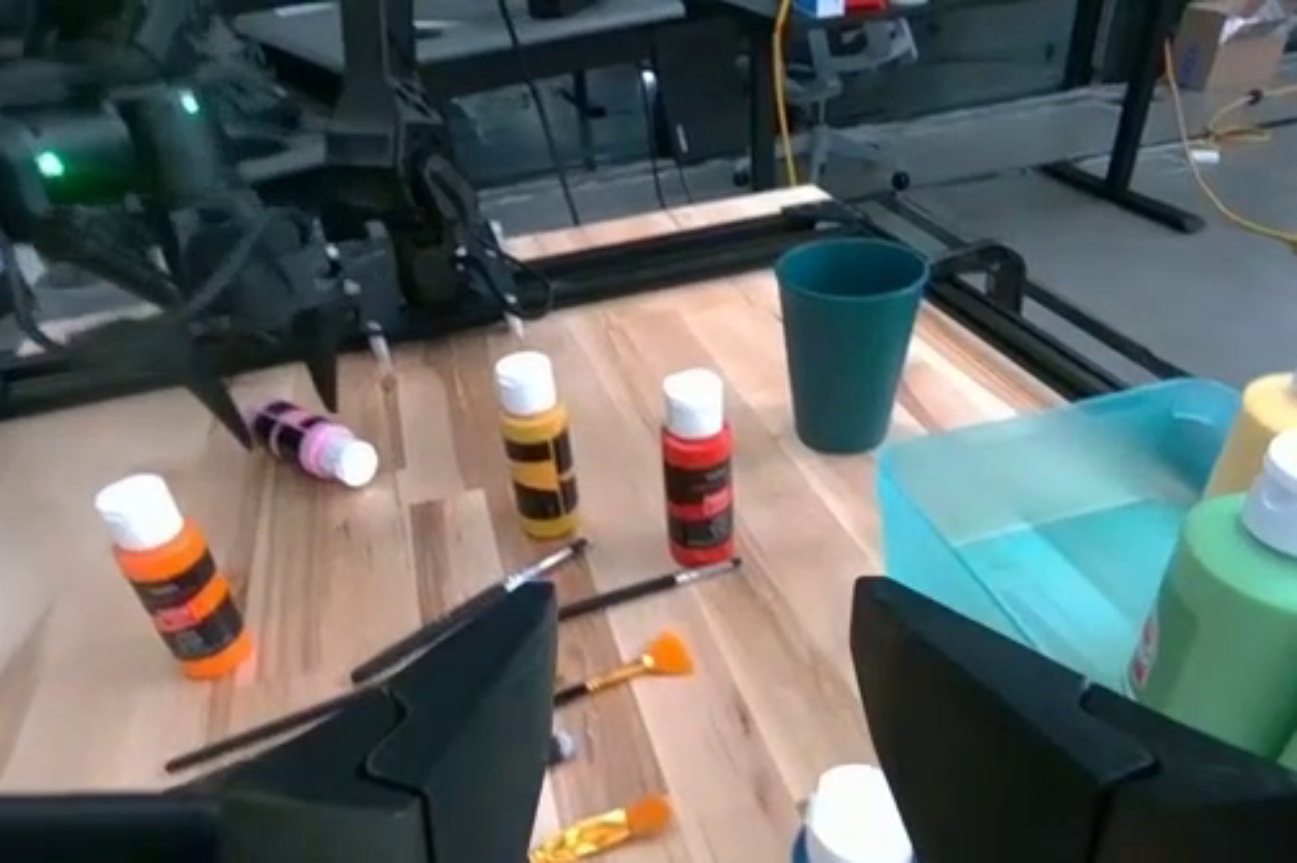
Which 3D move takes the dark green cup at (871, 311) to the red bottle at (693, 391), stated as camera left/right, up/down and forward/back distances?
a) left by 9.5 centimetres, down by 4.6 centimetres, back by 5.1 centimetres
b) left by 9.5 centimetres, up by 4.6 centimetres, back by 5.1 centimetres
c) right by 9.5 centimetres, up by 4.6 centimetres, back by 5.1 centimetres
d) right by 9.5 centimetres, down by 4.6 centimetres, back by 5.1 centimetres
a
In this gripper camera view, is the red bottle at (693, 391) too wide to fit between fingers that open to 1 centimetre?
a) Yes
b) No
a
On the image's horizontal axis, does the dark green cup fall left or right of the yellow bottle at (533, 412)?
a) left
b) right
b
